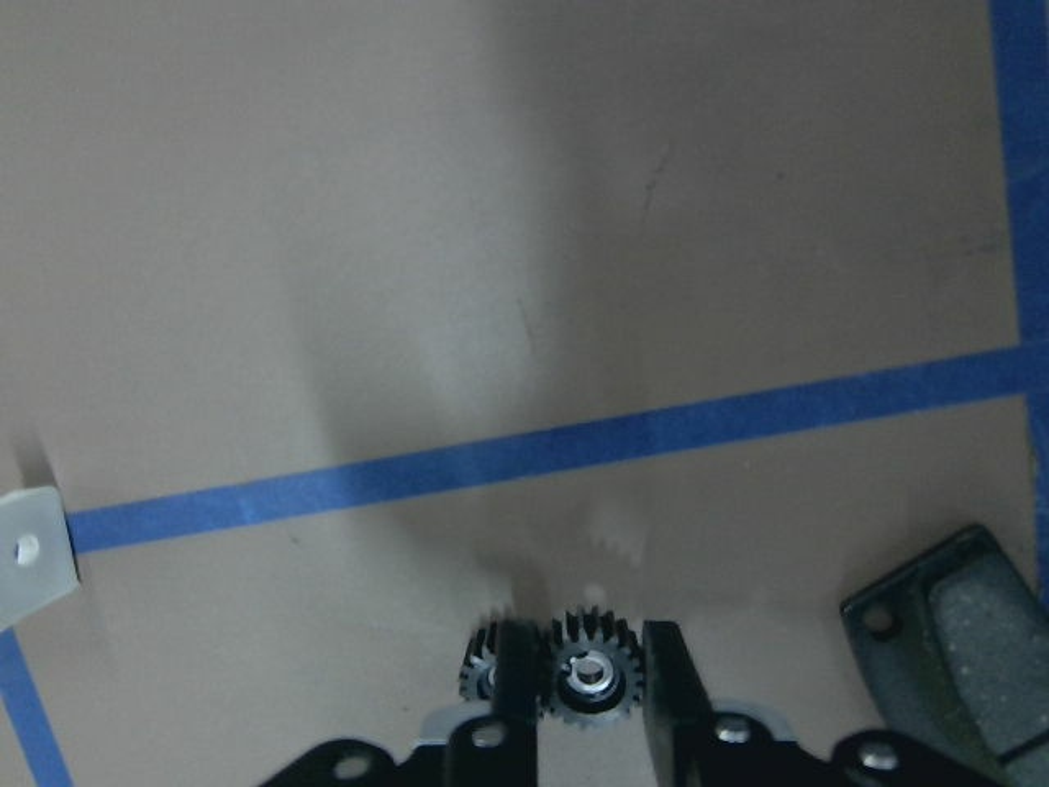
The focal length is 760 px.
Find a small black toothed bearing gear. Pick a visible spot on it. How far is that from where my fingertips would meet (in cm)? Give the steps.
Where the fingertips would meet: at (587, 669), depth ≈ 16.0 cm
Small black toothed bearing gear: at (595, 651), depth ≈ 15.6 cm
Ahead = object depth − fingertip depth = 15.6 − 16.0 = -0.4 cm
Right of the fingertips ≈ 0.1 cm
Down from the fingertips ≈ -0.5 cm
Total distance = √(ahead² + right² + down²) = √((-0.4)² + 0.1² + (-0.5)²) = 0.6 cm
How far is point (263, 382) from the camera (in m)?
0.166
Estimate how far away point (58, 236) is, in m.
0.162
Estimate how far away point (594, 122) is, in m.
0.150
